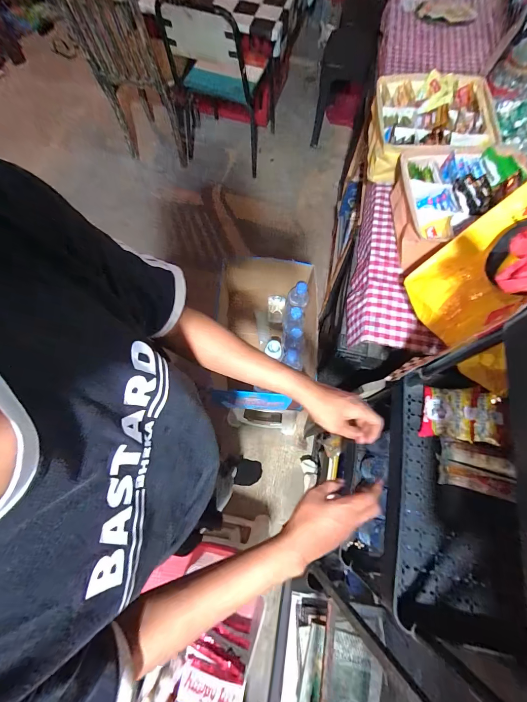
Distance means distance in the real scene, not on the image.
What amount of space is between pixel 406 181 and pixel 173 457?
77.2 cm

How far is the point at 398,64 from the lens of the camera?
1.19 m

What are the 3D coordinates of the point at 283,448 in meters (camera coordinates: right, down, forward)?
(0.089, 0.445, 1.380)

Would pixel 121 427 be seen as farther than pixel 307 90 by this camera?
No

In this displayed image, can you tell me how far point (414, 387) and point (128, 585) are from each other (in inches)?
22.47

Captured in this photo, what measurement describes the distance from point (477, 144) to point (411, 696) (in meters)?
1.08

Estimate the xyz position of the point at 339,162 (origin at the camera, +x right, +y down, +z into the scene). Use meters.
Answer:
(0.497, -1.231, 1.974)

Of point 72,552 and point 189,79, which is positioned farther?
point 189,79

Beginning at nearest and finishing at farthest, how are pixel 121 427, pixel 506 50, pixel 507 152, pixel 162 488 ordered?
pixel 121 427
pixel 162 488
pixel 507 152
pixel 506 50

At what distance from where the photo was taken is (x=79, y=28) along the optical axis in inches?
43.41

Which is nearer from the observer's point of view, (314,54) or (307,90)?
(314,54)

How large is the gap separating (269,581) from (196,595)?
91mm

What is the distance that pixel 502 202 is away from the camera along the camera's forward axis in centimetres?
55.1

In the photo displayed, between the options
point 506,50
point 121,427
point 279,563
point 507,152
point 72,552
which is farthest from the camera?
point 506,50

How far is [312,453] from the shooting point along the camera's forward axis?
4.178 ft

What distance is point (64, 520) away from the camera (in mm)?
217

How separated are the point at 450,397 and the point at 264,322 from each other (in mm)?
670

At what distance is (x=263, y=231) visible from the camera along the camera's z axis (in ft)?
5.60

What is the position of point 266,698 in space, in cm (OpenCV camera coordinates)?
(1.0, 120.9, 105.3)

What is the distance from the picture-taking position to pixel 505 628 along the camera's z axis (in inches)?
17.85

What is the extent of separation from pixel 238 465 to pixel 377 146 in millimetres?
1265

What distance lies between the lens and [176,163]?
1.77 metres

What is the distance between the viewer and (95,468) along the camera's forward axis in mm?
240
